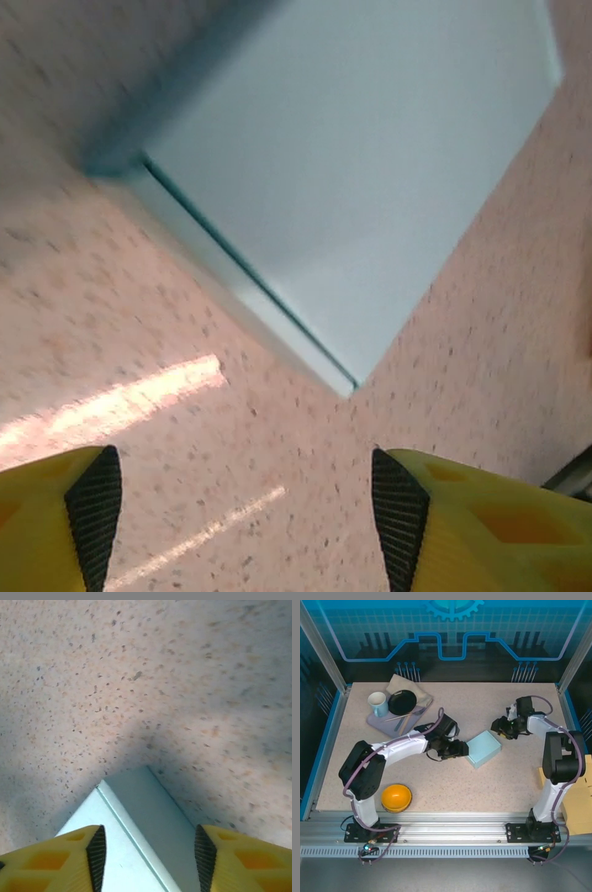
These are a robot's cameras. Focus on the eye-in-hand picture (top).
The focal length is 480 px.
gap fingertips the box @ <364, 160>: 9 centimeters
